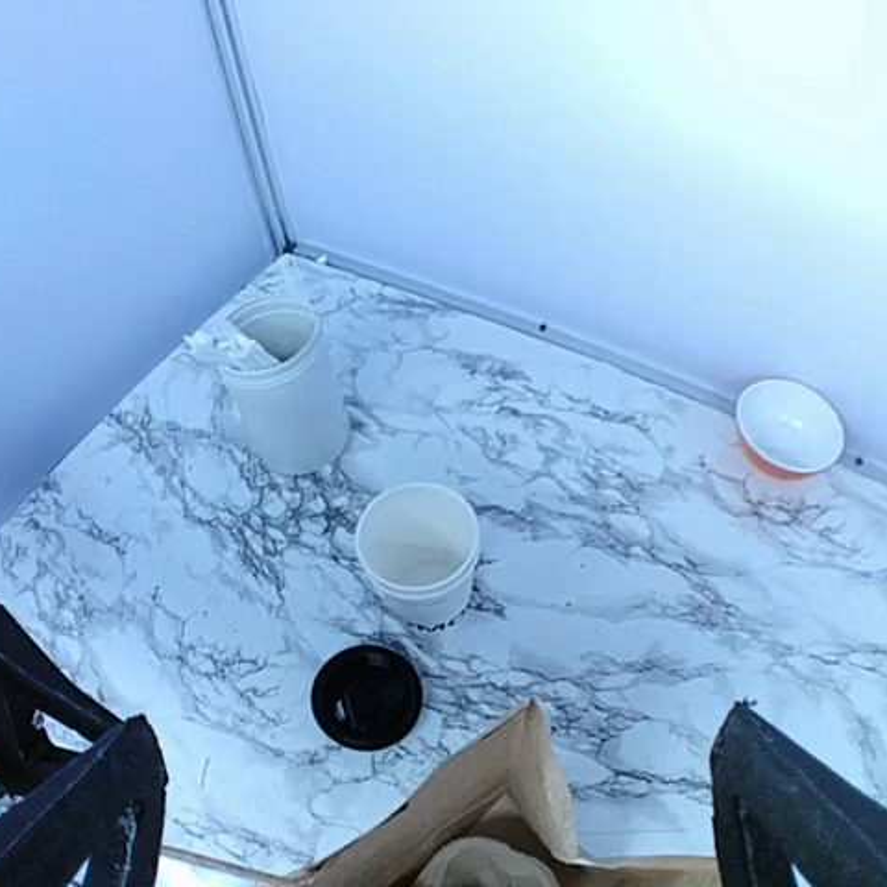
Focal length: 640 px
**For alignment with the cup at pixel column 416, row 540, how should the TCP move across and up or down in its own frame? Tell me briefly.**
Move the gripper 1.0 cm left and 18.3 cm down.

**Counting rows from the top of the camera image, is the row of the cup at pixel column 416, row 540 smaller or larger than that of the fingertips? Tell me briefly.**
The row number is smaller for the cup at pixel column 416, row 540.

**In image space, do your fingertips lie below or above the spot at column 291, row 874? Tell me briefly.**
In the camera image, the fingertips are above the spot at column 291, row 874.

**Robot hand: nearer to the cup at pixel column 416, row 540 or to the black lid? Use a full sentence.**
Of the black lid and the cup at pixel column 416, row 540, the fingertips are closer to the cup.

